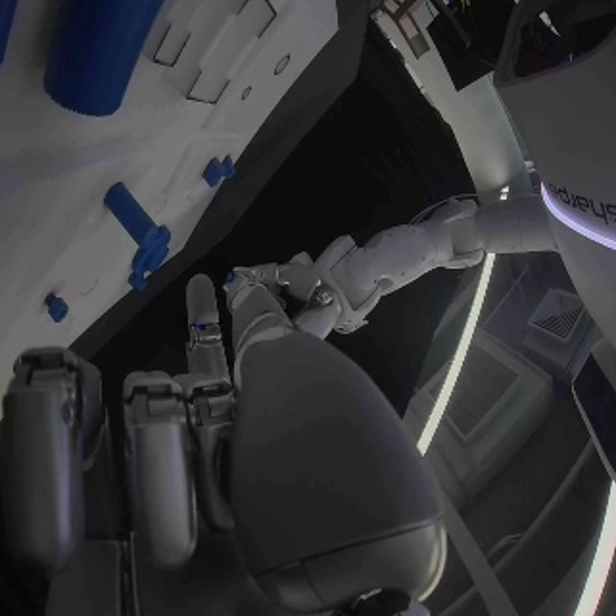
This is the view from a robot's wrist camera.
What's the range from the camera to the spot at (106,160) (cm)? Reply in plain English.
In camera coordinates, the spot at (106,160) has a depth of 11.3 centimeters.
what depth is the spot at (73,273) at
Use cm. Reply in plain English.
The distance between the lens and the spot at (73,273) is 14.3 centimeters.
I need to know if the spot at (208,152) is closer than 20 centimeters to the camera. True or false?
False
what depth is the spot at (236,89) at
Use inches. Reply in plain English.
From where the picture was taken, the spot at (236,89) is about 8.2 inches away.
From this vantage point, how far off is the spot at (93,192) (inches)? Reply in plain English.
From the lens, the spot at (93,192) is about 4.6 inches away.
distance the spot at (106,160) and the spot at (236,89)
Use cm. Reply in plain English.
The distance separating the spot at (106,160) and the spot at (236,89) is roughly 14.3 centimeters.
